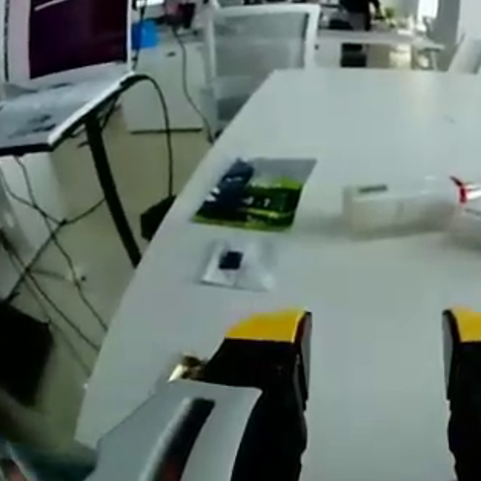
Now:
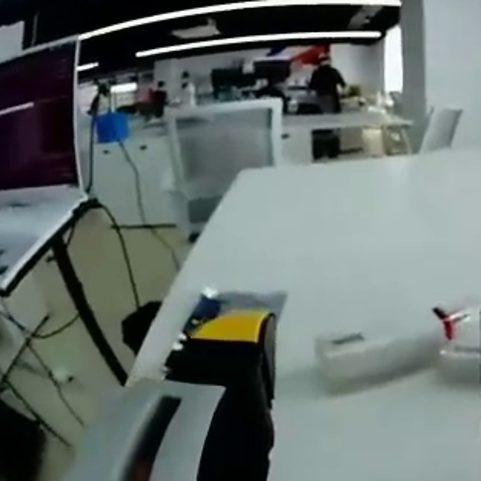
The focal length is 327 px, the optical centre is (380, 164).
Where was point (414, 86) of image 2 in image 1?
[447, 14]
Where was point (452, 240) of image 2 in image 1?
[471, 139]
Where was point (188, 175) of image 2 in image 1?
[220, 73]
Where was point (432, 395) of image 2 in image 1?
[443, 251]
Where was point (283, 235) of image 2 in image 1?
[315, 119]
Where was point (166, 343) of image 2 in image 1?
[200, 198]
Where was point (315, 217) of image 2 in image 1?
[346, 108]
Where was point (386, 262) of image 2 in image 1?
[410, 146]
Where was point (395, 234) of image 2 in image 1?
[420, 127]
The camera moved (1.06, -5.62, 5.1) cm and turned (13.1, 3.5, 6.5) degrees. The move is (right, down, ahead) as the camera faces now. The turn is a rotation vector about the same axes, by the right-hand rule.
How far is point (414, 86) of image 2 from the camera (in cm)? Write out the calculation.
Match in image 1: (447, 14)
Lens distortion: too large to triangulate
Depth by eye ≈ 325.4 cm
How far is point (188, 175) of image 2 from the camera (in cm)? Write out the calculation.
Match in image 1: (220, 73)
Lens distortion: too large to triangulate
Depth by eye ≈ 108.2 cm
